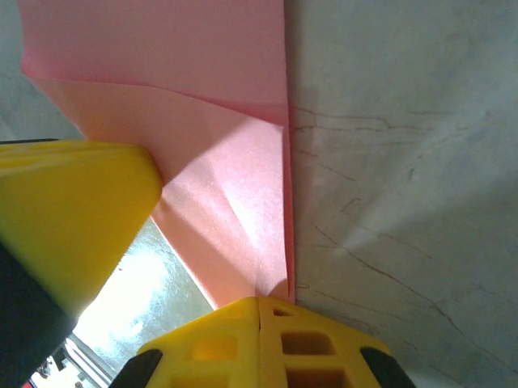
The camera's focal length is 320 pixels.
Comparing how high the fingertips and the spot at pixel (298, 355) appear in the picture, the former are higher.
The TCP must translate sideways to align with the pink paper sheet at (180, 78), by 0.7 inches to the left.
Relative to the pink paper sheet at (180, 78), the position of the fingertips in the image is lower.
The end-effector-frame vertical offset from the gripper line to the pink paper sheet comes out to 2.5 inches up.
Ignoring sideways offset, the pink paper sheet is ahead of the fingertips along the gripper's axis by 0.3 inches.
